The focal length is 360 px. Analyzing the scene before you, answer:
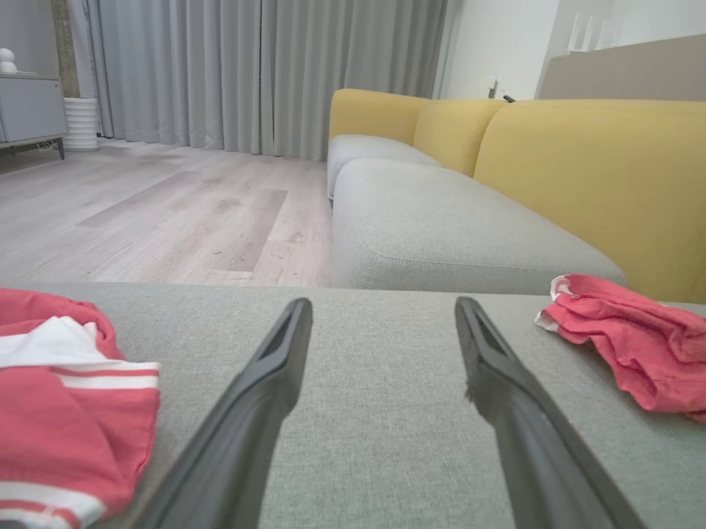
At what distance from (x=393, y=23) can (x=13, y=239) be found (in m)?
3.150

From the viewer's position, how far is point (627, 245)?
2.370ft

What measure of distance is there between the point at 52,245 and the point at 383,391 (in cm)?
147.6

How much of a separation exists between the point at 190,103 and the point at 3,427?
371.9 centimetres

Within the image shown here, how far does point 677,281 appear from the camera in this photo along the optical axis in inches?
24.28

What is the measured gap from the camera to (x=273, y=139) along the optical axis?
346.9 centimetres

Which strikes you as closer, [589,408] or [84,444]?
[84,444]

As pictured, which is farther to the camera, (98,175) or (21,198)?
(98,175)

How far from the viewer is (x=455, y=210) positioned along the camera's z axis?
0.816m

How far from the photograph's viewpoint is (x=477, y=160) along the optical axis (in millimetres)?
1569

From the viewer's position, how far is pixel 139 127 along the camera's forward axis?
3.348 metres

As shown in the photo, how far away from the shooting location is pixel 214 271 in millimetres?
1210

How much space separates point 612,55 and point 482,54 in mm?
1264

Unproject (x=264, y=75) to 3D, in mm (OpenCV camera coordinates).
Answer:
(-770, -1661, 3261)

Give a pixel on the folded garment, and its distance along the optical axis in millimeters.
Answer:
(668, 360), 235 millimeters

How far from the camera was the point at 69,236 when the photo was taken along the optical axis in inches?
52.88

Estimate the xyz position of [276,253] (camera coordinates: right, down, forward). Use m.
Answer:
(-0.287, -0.039, 1.385)

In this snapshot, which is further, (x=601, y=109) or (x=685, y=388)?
(x=601, y=109)
